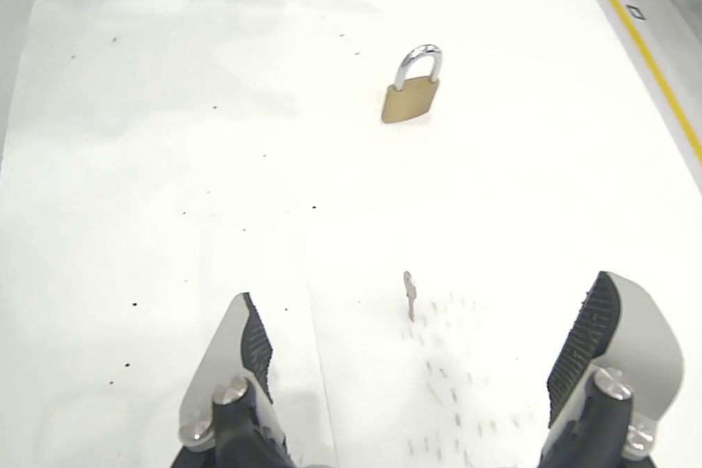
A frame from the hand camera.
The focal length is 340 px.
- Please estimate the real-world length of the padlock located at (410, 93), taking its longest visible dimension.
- 2.4 in
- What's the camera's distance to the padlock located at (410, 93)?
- 10.0 in
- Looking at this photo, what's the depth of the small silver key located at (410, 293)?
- 8.9 in
